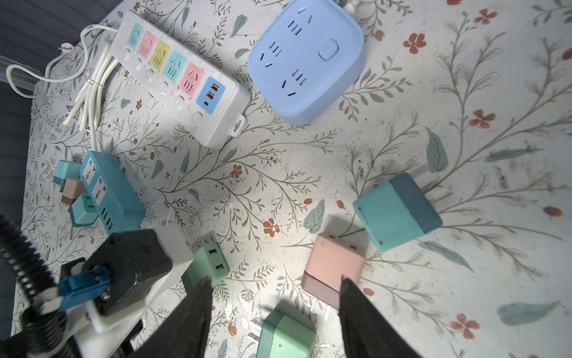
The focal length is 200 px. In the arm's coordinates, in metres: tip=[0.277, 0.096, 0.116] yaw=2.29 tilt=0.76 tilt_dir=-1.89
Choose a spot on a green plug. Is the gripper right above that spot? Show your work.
Green plug: pixel (287, 339)
Spot straight below the gripper: (316, 254)
Error right in the picture: about -0.029 m
Error up in the picture: about -0.068 m
Picture right, in the arm's axes = (cos(yaw), sin(yaw)) = (cos(2.29), sin(2.29)) = (-0.659, 0.752)
Picture up, in the arm's axes = (-sin(yaw), cos(yaw)) = (-0.752, -0.659)
Move = error right * picture right + error up * picture up = -0.029 * (-0.659, 0.752) + (-0.068) * (-0.752, -0.659) = (0.070, 0.023) m
Target = tip + move = (0.277, 0.096) + (0.070, 0.023) = (0.347, 0.119) m
Distance to move = sqrt(0.070^2 + 0.023^2) = 0.074 m
Lined up (within 0.02 m)? 0.074 >= 0.02, so no
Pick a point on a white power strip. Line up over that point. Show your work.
White power strip: pixel (205, 98)
Spot straight below the gripper: (316, 254)
Error right in the picture: about -0.123 m
Error up in the picture: about 0.156 m
Picture right, in the arm's axes = (cos(yaw), sin(yaw)) = (cos(2.29), sin(2.29)) = (-0.659, 0.752)
Picture up, in the arm's axes = (-sin(yaw), cos(yaw)) = (-0.752, -0.659)
Move = error right * picture right + error up * picture up = -0.123 * (-0.659, 0.752) + 0.156 * (-0.752, -0.659) = (-0.036, -0.195) m
Target = tip + move = (0.277, 0.096) + (-0.036, -0.195) = (0.241, -0.099) m
Distance to move = sqrt((-0.036)^2 + (-0.195)^2) = 0.198 m
Lined up to begin with (within 0.02 m)? 0.198 >= 0.02, so no
